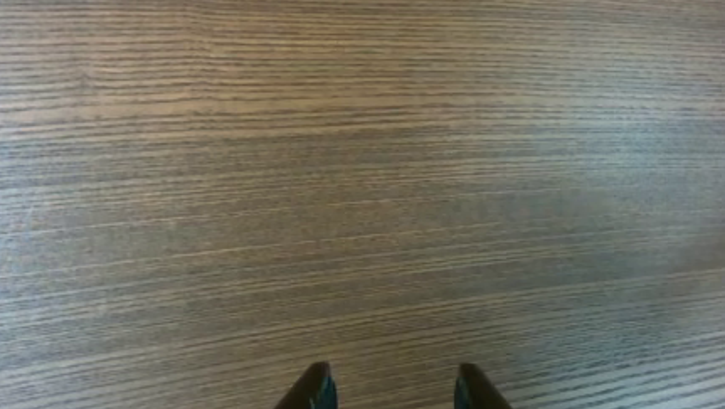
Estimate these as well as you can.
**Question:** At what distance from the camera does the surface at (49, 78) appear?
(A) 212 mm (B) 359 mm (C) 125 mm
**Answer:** (A)

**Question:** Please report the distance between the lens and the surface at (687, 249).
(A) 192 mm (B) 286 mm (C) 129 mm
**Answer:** (B)

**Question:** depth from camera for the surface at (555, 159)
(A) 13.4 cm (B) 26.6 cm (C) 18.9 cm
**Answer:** (B)

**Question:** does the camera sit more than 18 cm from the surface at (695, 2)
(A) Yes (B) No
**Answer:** (A)

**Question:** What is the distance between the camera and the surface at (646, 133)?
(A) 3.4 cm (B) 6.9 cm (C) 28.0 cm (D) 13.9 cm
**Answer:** (C)

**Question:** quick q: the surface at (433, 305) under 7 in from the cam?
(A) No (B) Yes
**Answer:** (A)

